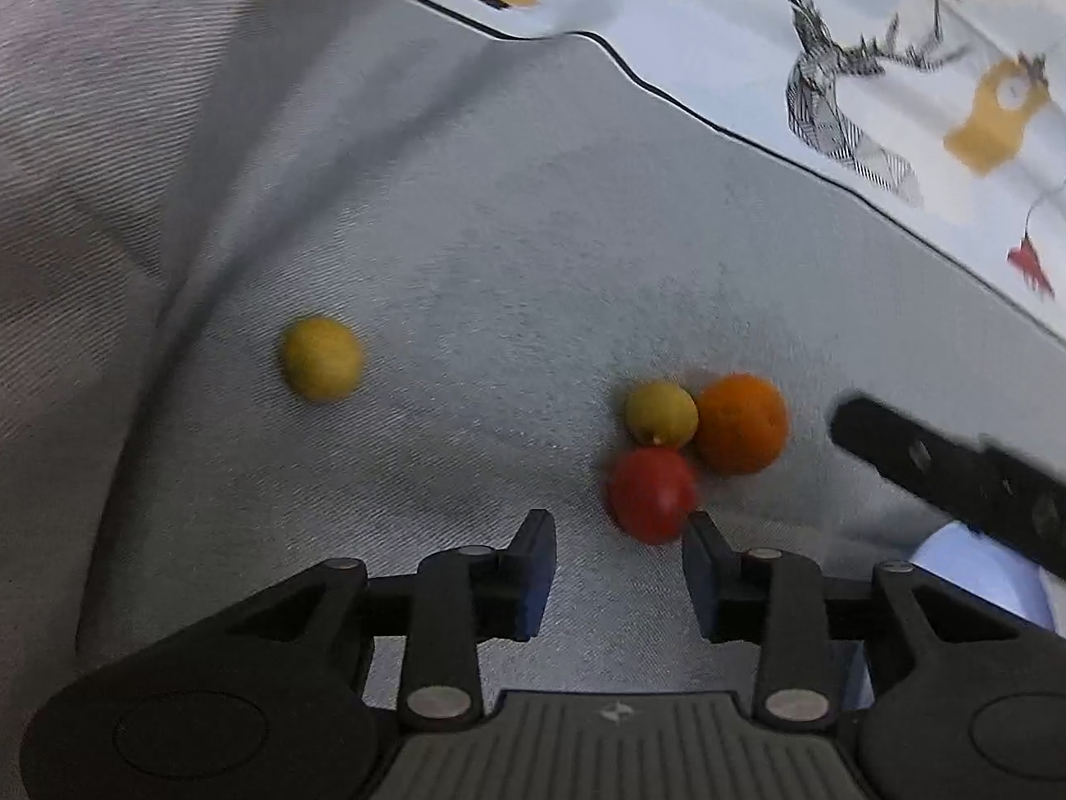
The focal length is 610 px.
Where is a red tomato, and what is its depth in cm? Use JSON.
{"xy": [649, 493], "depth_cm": 20.4}
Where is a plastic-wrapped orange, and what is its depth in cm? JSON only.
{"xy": [741, 411], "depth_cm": 22.5}
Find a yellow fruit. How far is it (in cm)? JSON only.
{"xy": [321, 356], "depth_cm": 17.2}
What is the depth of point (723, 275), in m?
0.283
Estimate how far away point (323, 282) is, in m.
0.197
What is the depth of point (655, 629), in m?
0.211
